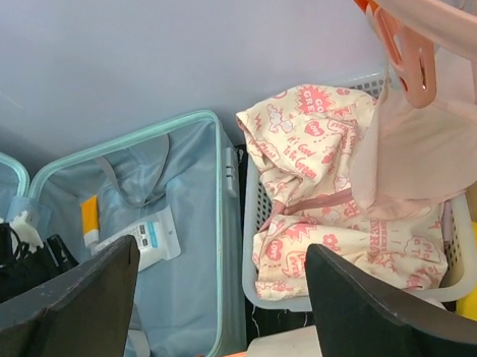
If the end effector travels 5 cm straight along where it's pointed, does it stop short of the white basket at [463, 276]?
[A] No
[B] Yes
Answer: B
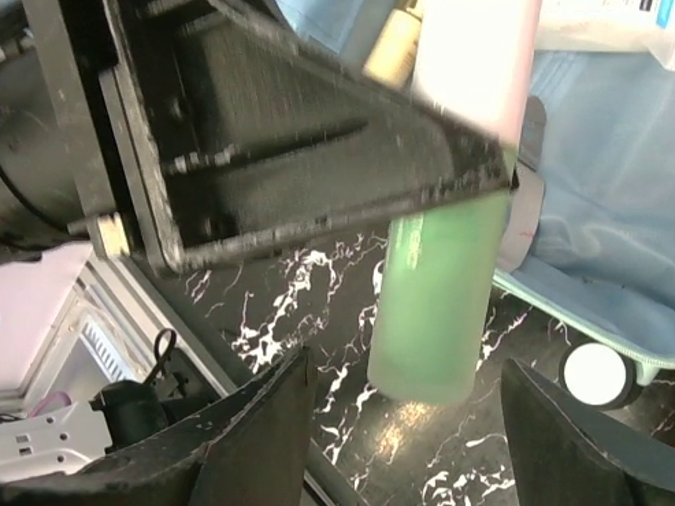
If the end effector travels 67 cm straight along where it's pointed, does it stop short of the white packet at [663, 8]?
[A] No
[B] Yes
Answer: A
